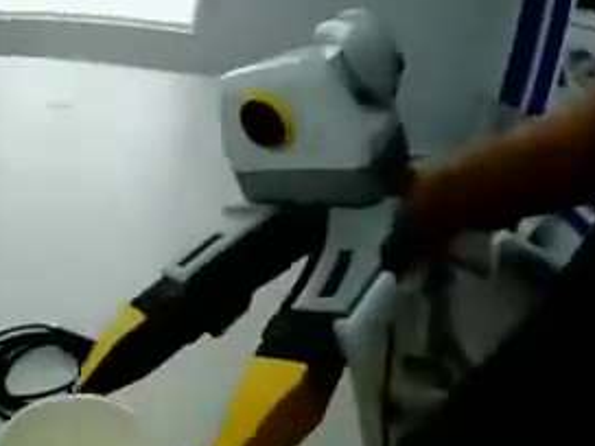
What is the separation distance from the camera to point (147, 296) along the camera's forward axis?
0.196 metres

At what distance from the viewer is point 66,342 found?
375 mm

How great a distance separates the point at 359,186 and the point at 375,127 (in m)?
0.026

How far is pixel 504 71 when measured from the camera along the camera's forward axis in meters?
2.115

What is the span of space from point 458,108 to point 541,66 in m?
0.521

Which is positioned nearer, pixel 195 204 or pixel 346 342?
pixel 346 342

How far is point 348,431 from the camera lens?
384 millimetres

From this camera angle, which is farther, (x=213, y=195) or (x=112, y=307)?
(x=213, y=195)

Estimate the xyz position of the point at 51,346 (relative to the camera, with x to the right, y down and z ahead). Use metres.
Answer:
(-0.223, 0.113, 0.372)

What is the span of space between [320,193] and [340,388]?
0.284 meters

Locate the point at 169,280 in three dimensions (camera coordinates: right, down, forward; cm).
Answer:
(-5.7, 2.6, 20.2)

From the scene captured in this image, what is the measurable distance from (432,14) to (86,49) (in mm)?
1692

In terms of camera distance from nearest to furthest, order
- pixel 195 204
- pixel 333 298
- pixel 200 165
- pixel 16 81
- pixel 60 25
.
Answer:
pixel 333 298 < pixel 195 204 < pixel 200 165 < pixel 16 81 < pixel 60 25

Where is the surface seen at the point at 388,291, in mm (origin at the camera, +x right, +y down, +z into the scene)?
(35, 25, 172)

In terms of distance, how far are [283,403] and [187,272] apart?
9.2cm

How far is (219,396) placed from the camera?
0.382m

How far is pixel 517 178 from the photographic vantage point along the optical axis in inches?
11.63

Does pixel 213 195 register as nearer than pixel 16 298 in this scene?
No

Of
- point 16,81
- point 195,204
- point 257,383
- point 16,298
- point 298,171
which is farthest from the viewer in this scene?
point 16,81

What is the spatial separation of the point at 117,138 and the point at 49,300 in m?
0.534

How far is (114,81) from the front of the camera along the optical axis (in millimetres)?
1329

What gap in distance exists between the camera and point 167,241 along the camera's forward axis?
1.913 ft

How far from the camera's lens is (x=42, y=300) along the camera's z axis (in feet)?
1.379
